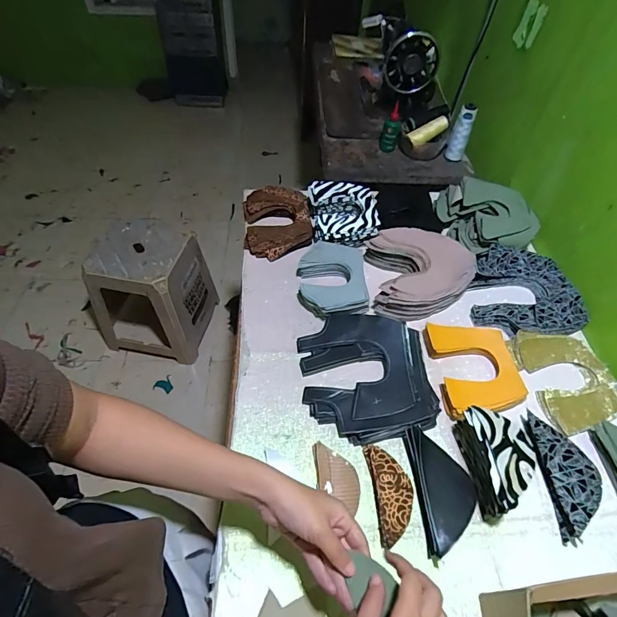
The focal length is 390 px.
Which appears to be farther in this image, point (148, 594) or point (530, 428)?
point (530, 428)

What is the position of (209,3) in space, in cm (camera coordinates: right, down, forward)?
(-53.3, -164.7, 208.2)

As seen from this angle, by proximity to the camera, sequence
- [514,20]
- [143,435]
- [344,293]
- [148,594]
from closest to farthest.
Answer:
[148,594]
[143,435]
[344,293]
[514,20]

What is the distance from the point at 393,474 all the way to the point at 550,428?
23.9 centimetres

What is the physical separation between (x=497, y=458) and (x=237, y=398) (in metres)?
0.354

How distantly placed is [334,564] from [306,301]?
0.394 m

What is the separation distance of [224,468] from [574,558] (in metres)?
0.437

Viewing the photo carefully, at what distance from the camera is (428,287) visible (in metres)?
0.668

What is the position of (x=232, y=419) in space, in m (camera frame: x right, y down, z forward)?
(-0.110, 0.161, 0.560)

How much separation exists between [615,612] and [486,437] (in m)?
0.210

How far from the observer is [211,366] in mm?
1392

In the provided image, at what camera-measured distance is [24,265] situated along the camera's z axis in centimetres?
158.8

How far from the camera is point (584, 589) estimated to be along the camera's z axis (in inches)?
14.43

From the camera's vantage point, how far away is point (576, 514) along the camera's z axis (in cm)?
47.6

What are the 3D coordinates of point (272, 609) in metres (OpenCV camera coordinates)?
(-0.040, 0.333, 0.427)

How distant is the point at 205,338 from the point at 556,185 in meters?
1.187

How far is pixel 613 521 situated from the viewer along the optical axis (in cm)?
49.8

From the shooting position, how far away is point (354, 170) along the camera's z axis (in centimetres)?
96.1

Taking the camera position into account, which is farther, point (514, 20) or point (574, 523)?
point (514, 20)

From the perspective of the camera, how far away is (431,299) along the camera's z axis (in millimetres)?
656

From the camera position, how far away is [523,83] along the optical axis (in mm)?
853

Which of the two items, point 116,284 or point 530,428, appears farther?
point 116,284

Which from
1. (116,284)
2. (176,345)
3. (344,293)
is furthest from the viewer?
(176,345)
